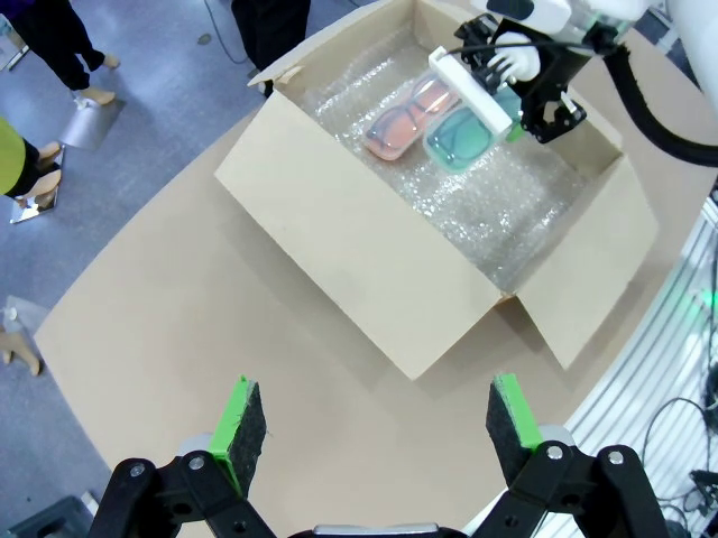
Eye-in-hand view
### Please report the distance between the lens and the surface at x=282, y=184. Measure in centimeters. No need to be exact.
44 cm.

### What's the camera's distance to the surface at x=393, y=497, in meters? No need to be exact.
0.43 m.

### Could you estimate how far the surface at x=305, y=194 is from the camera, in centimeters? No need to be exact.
43 cm.

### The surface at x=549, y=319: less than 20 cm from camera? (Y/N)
N.

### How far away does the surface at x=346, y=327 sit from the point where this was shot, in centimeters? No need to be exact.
47 cm.

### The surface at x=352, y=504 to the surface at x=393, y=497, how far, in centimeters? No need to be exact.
5 cm.

